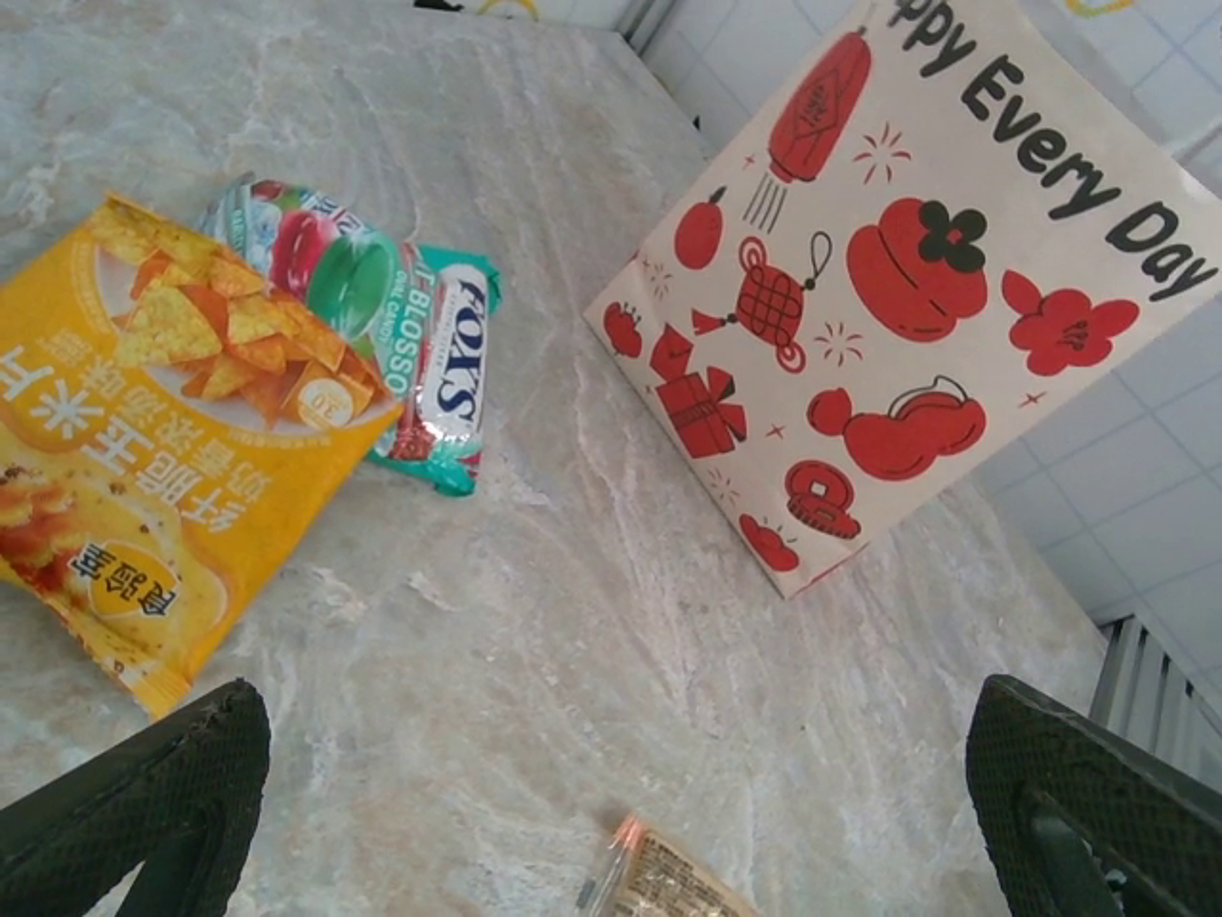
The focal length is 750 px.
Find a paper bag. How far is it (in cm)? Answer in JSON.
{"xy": [936, 237], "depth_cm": 28.7}
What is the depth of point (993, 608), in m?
0.546
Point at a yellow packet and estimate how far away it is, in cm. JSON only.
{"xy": [176, 449], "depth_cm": 26.4}
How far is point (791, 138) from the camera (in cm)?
32.0
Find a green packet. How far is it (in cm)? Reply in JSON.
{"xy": [413, 306], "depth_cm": 33.4}
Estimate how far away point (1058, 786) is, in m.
0.076
